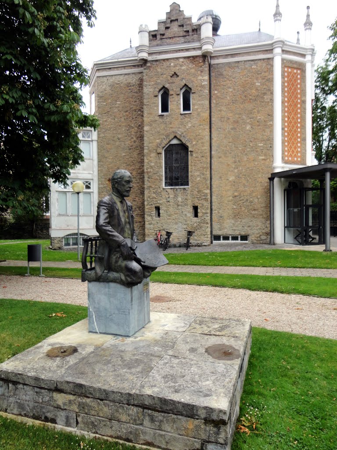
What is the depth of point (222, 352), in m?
3.756
